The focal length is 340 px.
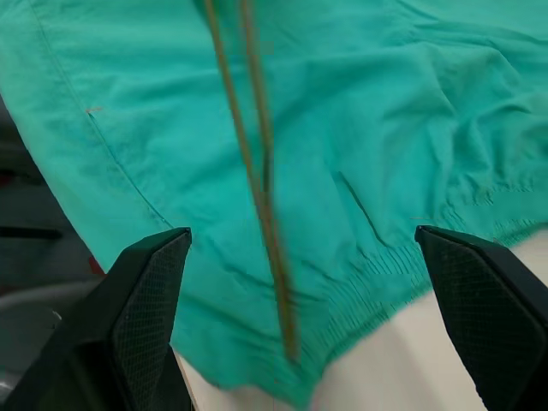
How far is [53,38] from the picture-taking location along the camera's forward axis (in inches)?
7.24

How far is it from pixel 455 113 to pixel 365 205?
0.089 meters

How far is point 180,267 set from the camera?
0.322 feet

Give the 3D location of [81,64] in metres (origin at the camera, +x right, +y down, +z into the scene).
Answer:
(-0.105, -0.078, 0.186)

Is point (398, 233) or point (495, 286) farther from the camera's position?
point (398, 233)

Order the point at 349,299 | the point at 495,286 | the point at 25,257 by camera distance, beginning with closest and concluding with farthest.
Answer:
the point at 495,286
the point at 349,299
the point at 25,257

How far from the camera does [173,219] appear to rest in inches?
6.91

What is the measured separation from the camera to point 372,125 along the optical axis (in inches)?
7.47

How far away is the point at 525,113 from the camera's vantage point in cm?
21.3

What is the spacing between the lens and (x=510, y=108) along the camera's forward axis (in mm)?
213

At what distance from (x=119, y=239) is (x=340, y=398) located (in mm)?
135

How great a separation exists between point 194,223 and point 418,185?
0.414 ft

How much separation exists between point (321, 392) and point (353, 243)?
7.6 cm

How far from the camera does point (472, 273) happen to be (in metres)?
0.077

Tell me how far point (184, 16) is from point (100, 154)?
0.098m

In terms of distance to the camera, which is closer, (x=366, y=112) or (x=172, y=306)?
(x=172, y=306)

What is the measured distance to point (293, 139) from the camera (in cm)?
19.2

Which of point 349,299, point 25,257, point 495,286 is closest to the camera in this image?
point 495,286

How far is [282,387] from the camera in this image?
0.540 feet

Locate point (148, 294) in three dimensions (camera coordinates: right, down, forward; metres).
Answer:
(-0.026, 0.019, 0.072)

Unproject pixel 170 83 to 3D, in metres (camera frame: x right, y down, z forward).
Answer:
(-0.057, -0.070, 0.194)

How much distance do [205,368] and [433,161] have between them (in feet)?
0.546

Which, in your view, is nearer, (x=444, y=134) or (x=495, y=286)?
(x=495, y=286)
